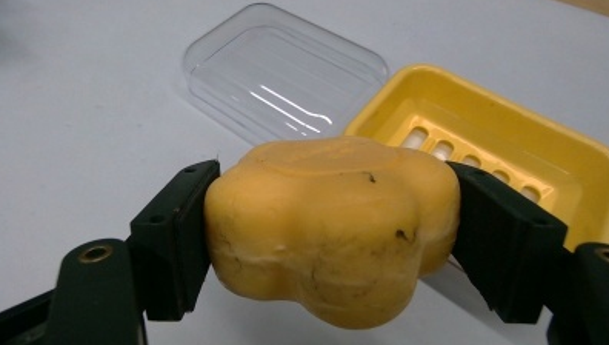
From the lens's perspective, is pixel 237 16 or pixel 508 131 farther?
pixel 237 16

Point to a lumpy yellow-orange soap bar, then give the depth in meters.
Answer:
[332,224], 0.067 meters

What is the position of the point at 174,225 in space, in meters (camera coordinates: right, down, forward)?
(-0.026, 0.011, 0.068)

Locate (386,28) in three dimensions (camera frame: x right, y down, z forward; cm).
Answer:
(6.9, -12.0, 27.9)

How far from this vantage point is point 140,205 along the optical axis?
7.52 inches

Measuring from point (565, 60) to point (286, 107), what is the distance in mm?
223

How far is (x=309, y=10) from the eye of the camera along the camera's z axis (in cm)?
29.0

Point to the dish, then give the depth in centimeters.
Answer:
[283, 74], 24.8 centimeters

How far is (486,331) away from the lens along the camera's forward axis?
0.160m

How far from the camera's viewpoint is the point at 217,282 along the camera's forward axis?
0.556 ft

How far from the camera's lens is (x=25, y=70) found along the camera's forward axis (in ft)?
0.810

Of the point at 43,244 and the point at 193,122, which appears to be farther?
the point at 193,122

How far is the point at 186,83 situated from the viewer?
0.242 metres

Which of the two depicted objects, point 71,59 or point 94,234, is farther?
point 71,59

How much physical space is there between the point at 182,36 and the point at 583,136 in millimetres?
279

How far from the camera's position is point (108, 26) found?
0.899ft

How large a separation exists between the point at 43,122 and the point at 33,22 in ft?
0.391

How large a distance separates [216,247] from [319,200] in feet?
0.089

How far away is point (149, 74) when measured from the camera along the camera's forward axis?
246 mm
